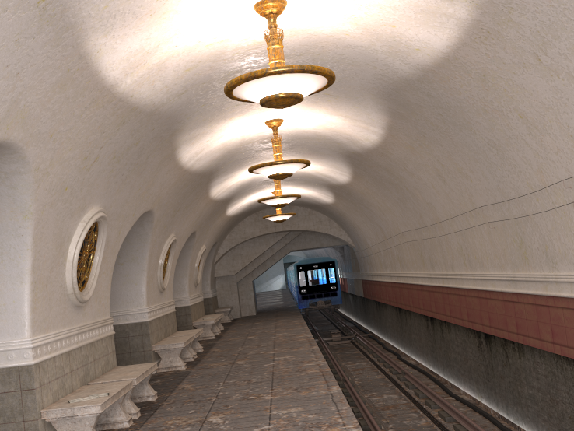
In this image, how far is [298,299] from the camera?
33.7 meters

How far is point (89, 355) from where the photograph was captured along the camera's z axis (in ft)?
28.3

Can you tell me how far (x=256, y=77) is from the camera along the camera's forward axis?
229 inches

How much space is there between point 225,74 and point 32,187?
110 inches

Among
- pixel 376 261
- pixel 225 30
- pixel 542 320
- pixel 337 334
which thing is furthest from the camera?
pixel 337 334

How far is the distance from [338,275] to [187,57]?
89.9ft

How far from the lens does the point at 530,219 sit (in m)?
8.15

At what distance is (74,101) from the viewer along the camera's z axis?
6.00m

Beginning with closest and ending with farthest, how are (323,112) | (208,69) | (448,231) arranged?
(208,69)
(323,112)
(448,231)

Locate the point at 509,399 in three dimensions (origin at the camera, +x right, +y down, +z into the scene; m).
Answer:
(3.29, 2.73, 10.29)

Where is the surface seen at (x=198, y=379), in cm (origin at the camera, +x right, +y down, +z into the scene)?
(-145, 269, 1121)

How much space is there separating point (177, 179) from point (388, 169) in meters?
3.86

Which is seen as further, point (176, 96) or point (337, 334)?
point (337, 334)

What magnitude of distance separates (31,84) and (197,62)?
2395 mm

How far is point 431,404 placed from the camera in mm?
11750

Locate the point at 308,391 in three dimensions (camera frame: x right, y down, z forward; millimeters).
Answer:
(279, 2305, 8970)

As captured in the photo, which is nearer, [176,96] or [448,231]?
[176,96]

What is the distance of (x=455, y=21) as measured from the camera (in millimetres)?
6095

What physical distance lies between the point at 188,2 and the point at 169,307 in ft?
34.0

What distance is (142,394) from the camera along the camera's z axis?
9.60 meters

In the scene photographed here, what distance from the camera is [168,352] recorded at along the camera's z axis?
41.8ft

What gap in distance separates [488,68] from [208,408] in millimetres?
5154
